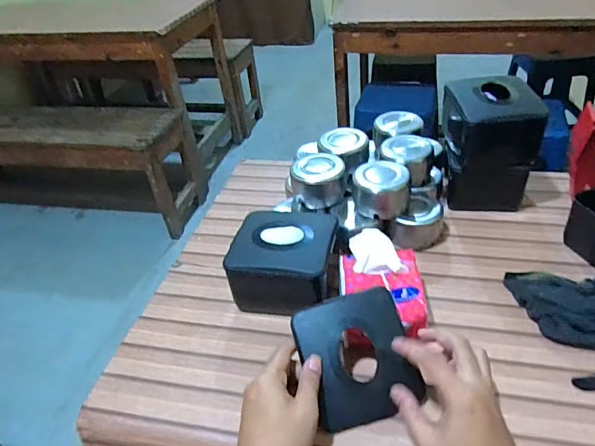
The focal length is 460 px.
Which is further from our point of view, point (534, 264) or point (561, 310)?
point (534, 264)

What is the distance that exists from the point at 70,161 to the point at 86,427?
4.984 ft

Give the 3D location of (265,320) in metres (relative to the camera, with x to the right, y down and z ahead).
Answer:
(-0.040, 0.123, 0.581)

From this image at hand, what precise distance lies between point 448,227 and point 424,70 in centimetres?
168.8

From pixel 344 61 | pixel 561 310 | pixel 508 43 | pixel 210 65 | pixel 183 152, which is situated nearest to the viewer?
pixel 561 310

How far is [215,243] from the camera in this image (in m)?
0.751

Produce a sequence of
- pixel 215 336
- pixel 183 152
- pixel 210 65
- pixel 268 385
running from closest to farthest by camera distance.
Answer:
pixel 268 385
pixel 215 336
pixel 183 152
pixel 210 65

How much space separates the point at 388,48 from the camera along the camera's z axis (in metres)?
1.616

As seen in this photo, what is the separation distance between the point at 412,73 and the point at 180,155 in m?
1.146

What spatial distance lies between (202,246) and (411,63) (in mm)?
1746

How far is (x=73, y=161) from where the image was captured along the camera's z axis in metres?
1.806

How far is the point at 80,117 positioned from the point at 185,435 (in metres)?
1.711

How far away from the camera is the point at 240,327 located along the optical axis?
0.581 metres

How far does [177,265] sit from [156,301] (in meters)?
0.079

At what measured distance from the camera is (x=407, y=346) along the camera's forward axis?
1.431ft

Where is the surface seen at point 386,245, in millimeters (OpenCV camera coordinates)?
(107, 27, 538)

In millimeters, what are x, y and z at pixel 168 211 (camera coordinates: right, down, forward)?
(-509, -47, 1860)

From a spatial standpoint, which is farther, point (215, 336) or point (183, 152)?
point (183, 152)

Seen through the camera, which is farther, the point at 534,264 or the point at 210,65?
the point at 210,65

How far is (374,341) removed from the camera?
0.491 m

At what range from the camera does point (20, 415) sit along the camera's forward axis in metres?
1.553

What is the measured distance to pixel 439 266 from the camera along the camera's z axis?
62.3cm

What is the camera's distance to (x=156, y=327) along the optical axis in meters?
0.598
